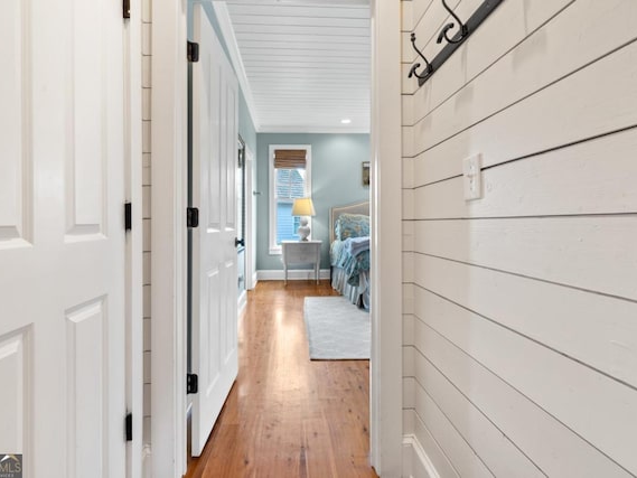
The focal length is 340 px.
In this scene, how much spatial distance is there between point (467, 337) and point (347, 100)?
13.2 feet

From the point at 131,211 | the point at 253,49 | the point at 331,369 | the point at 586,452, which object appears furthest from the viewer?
the point at 253,49

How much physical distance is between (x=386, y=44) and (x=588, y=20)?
889 mm

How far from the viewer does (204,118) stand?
1.53 m

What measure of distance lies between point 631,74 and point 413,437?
1345 mm

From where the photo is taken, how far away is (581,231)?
0.61 meters

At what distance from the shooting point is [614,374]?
0.55m

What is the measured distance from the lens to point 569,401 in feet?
2.08

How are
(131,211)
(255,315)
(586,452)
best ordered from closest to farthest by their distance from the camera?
(586,452) < (131,211) < (255,315)

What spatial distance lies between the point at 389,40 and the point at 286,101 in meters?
3.34

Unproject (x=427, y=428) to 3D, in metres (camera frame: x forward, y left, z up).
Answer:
(1.26, -0.39, -0.69)

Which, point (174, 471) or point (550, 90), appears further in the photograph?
point (174, 471)

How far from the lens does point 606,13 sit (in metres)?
0.55

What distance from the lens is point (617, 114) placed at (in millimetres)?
535

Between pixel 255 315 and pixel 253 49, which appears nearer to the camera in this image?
pixel 253 49

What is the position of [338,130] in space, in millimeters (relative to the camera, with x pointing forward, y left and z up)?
(5871, -339, 1849)

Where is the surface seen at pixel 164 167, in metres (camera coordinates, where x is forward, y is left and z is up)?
(1.29, 0.59, 0.27)

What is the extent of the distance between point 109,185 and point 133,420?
797 mm

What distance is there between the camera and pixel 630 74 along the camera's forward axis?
511mm

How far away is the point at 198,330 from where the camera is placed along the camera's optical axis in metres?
1.49

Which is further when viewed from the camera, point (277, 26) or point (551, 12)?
point (277, 26)

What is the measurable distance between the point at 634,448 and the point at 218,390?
66.1 inches

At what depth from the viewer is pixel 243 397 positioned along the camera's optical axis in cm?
199
